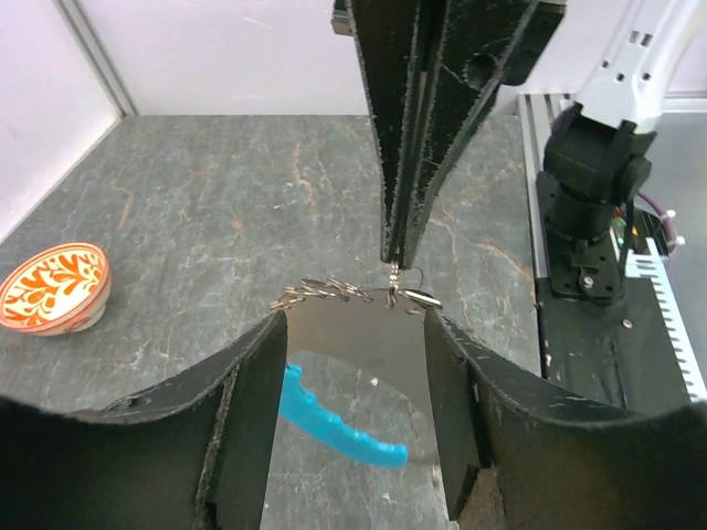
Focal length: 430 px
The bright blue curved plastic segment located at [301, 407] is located 4 in from the end effector's fingertips.
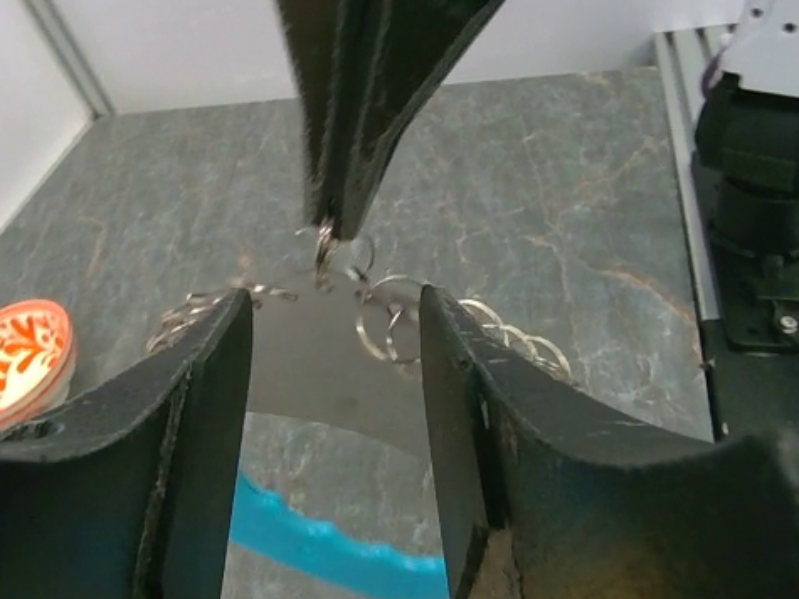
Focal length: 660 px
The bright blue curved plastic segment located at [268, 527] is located 4 in from the end effector's fingertips.
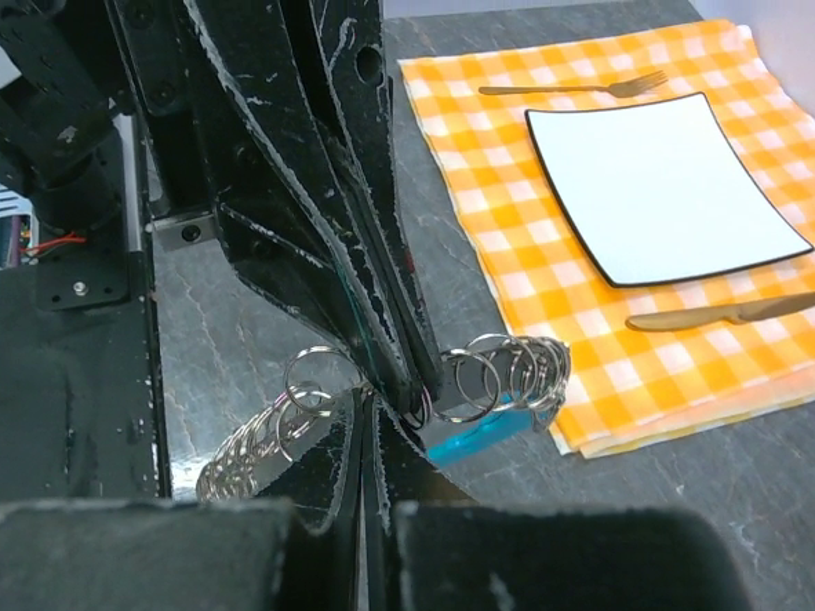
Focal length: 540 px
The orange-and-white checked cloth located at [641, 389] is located 14 in from the end effector's fingertips.
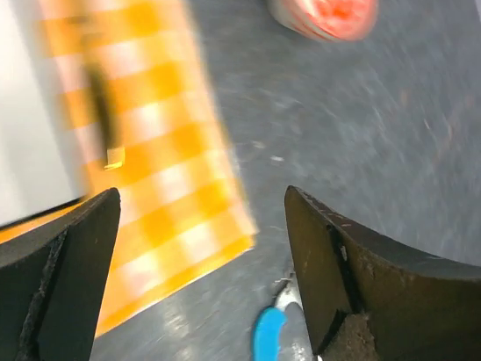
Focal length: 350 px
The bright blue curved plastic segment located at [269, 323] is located 9 in from the end effector's fingertips.
